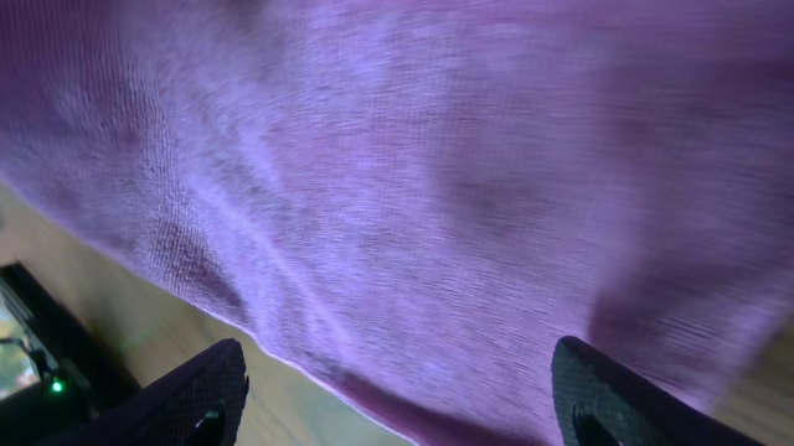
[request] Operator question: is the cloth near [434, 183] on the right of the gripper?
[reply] yes
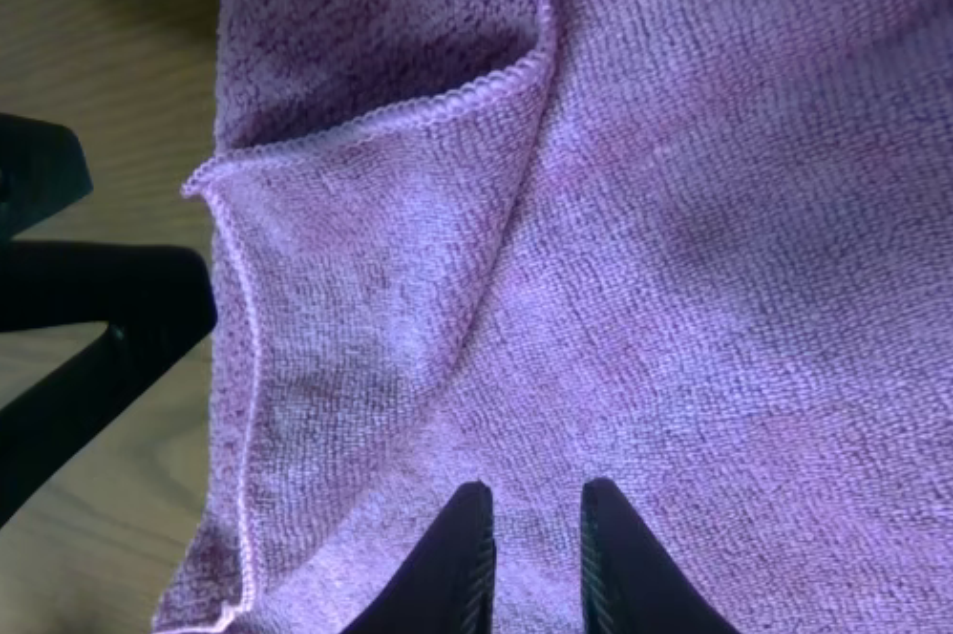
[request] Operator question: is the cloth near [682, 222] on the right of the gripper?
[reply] yes
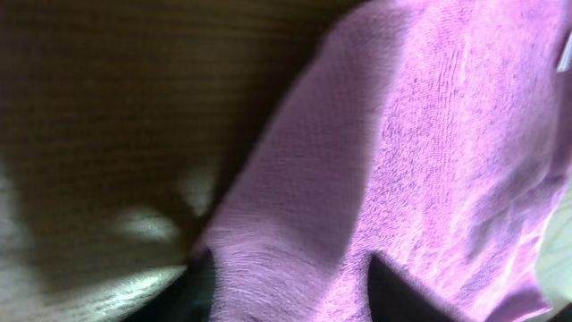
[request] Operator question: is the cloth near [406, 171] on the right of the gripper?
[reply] yes
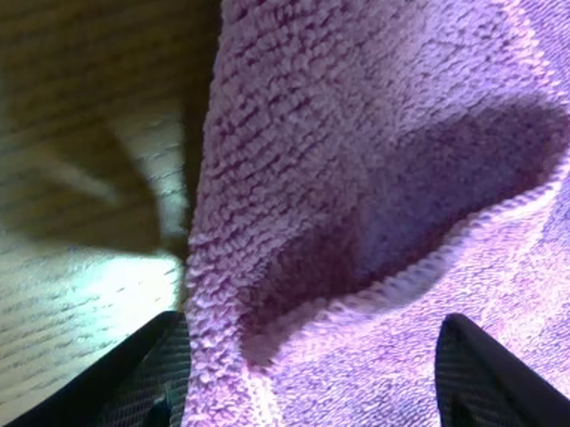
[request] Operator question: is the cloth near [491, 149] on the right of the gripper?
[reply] yes
